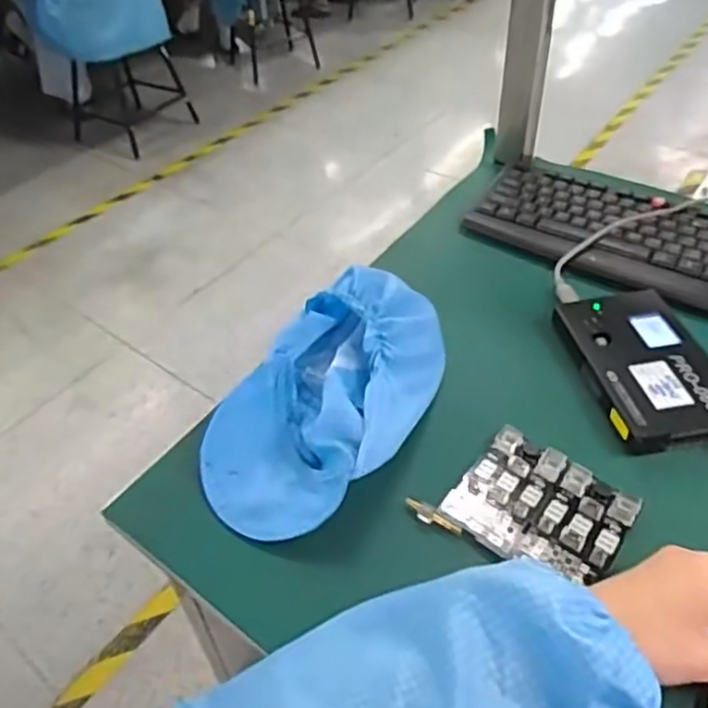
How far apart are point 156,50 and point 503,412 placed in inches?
87.14

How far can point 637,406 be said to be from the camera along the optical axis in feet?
1.69

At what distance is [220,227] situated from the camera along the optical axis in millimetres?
1975

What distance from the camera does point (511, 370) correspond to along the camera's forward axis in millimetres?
575

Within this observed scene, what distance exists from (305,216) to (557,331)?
61.15 inches

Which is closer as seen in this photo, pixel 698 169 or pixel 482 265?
pixel 482 265

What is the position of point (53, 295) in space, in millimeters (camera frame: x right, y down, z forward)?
(-823, -163, 1743)

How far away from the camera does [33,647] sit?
117.2 cm

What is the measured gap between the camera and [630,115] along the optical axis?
2.39 metres

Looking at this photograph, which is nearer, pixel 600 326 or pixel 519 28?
pixel 600 326

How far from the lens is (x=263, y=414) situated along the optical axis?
53.1cm

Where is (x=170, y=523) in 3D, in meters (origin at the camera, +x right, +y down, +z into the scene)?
(-0.136, 0.123, 0.490)

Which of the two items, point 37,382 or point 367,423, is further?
point 37,382

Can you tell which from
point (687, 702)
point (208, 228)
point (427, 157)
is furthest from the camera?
point (427, 157)

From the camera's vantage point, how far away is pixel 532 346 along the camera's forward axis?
595 millimetres

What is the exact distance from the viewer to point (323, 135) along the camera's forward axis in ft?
7.80

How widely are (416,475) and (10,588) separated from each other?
1.07 m

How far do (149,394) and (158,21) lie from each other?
1.34 m

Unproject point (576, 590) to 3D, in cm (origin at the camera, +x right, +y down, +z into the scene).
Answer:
(12.6, 13.2, 38.6)

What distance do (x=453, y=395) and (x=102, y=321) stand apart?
1.37 m

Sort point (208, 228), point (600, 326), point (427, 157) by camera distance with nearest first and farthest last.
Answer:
point (600, 326), point (208, 228), point (427, 157)

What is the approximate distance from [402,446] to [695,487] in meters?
0.22

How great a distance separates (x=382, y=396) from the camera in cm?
52.0
